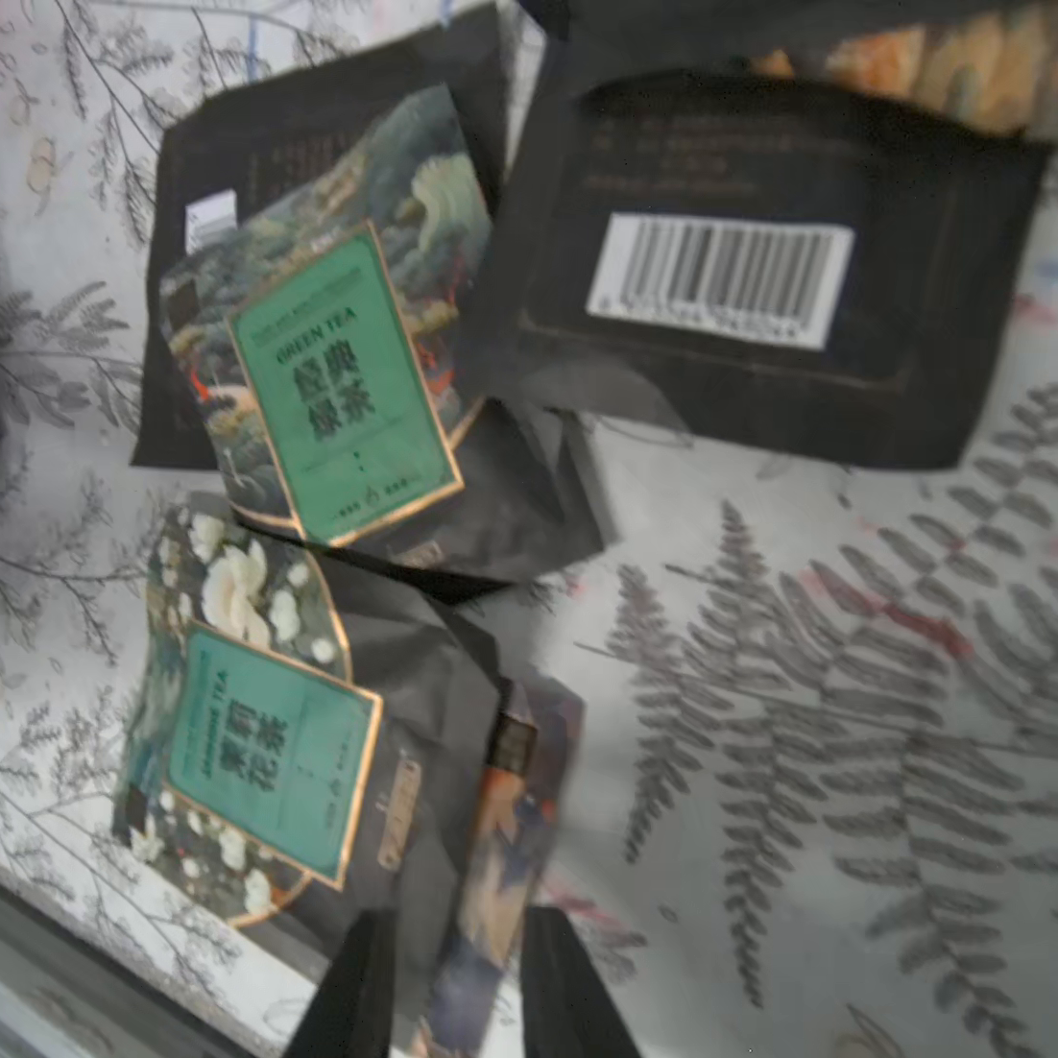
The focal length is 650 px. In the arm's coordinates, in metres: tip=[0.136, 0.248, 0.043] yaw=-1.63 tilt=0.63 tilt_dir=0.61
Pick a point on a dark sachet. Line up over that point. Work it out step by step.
Dark sachet: pixel (492, 867)
Spot straight below the gripper: (524, 866)
Offset right in the picture ≈ -0.006 m
Offset up in the picture ≈ -0.001 m
Picture right, in the arm's axes = (cos(yaw), sin(yaw)) = (cos(-1.63), sin(-1.63)) = (-0.059, -0.998)
Picture up, in the arm's axes = (-sin(yaw), cos(yaw)) = (0.998, -0.059)
Move = offset right · picture right + offset up · picture up = -0.006 · (-0.059, -0.998) + (-0.001) · (0.998, -0.059) = (-0.001, 0.006) m
Target = tip + move = (0.136, 0.248) + (-0.001, 0.006) = (0.135, 0.254) m
Length of the move = √((-0.001)² + 0.006²) = 0.006 m
Lined up to begin with (within 0.02 m)? 0.006 < 0.02, so yes
